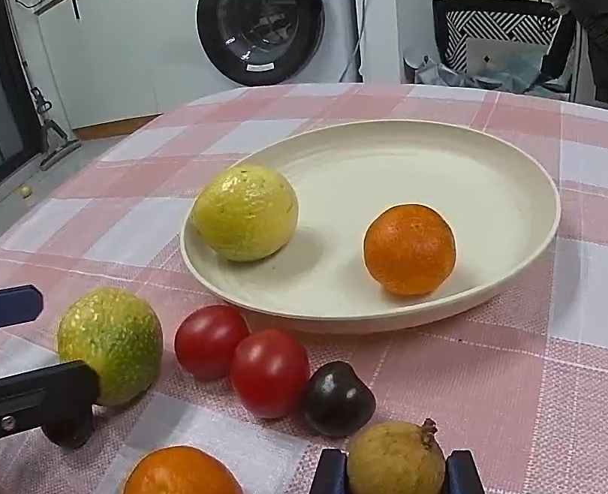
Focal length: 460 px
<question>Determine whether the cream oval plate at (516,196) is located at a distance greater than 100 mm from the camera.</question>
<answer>yes</answer>
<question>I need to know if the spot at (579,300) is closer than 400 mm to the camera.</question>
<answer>yes</answer>
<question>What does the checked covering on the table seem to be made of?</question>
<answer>Woven fabric</answer>
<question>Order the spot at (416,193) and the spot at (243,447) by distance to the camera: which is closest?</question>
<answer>the spot at (243,447)</answer>
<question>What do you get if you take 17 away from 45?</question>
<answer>28</answer>
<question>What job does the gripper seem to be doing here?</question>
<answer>Picking up or sorting fruit</answer>
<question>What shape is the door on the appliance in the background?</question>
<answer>Round</answer>
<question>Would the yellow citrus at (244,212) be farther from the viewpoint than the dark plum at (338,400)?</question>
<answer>yes</answer>
